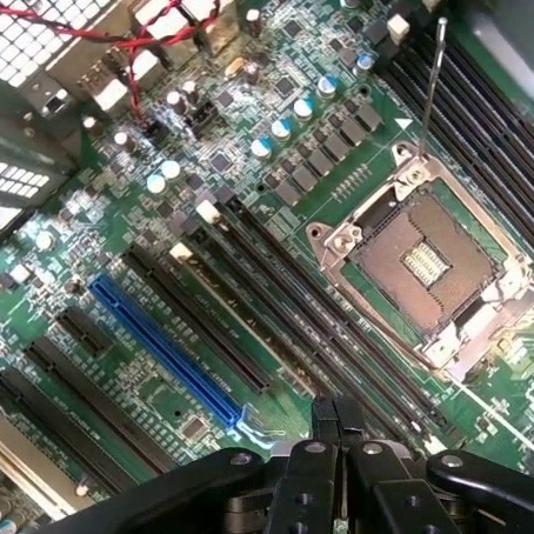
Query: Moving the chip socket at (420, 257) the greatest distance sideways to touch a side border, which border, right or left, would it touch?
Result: left
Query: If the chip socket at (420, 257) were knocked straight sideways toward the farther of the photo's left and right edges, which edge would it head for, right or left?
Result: left
